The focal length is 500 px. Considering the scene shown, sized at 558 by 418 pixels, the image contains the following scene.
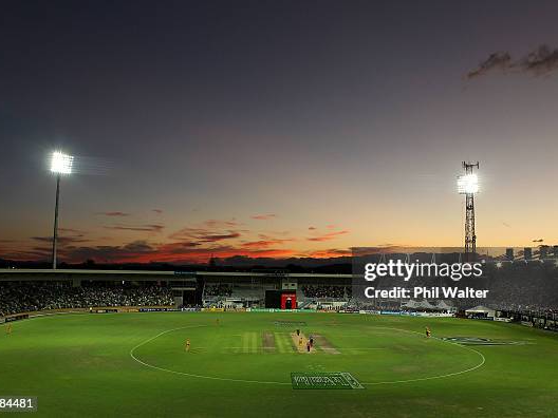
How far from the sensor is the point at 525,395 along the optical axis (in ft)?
105

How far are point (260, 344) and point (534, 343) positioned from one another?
32290 millimetres

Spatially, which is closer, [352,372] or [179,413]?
[179,413]

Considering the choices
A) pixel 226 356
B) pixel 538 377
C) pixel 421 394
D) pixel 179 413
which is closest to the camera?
pixel 179 413

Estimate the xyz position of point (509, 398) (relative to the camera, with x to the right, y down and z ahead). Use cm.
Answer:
(1456, 1197, 3111)

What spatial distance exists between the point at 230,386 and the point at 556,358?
108ft

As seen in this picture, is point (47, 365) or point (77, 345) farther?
point (77, 345)

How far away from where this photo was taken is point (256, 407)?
1121 inches

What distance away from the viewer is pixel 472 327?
7725 cm

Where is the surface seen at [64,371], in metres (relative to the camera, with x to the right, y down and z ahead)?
(-16.35, 12.42, 38.75)

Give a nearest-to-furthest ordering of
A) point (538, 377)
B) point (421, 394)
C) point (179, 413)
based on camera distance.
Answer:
point (179, 413) → point (421, 394) → point (538, 377)

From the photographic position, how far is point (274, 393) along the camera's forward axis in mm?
32051

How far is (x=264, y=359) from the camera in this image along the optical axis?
4474 centimetres

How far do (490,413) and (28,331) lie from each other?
58745mm

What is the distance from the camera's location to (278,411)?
1091 inches

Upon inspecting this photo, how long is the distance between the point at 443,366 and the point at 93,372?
28.4 meters

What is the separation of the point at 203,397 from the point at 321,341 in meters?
28.5

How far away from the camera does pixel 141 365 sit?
137ft

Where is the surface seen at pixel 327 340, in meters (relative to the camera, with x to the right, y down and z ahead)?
(5.67, 15.49, 58.67)

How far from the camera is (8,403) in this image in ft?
95.0

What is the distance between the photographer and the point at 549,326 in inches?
2904

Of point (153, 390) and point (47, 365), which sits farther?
point (47, 365)

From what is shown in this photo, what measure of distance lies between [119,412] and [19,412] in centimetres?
527
